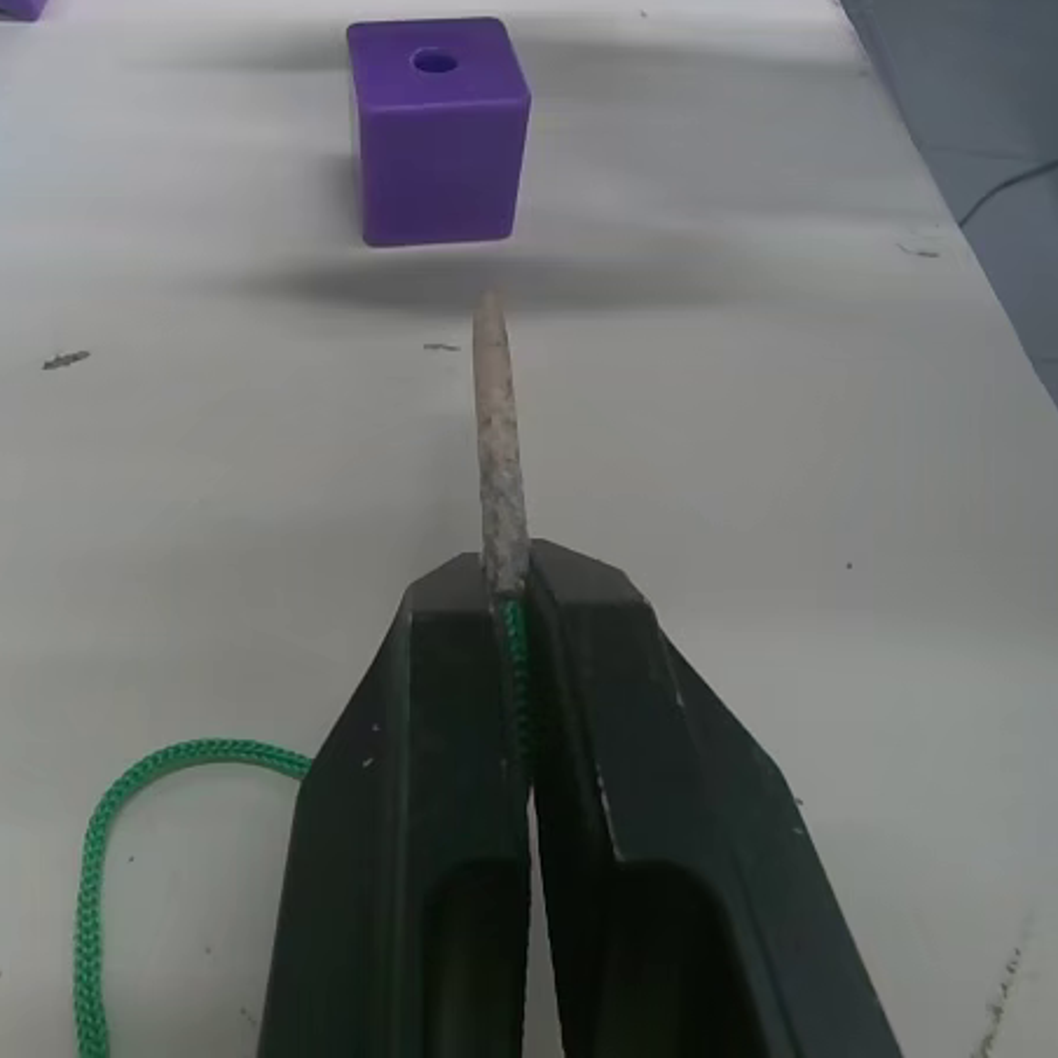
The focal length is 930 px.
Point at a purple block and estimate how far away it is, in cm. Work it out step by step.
Location: (438, 127)
Edges: (436, 20), (448, 242)
Apparent size = √((448 − 436)² + (242 − 20)²) = 222 px
True size ≈ 4.0 cm
Distance from the camera = focal length × true size / apparent size = 930 × 4.0 / 222 = 16.8 cm
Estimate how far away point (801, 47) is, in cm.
22.6
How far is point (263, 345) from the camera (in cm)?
16.3
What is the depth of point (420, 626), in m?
0.078
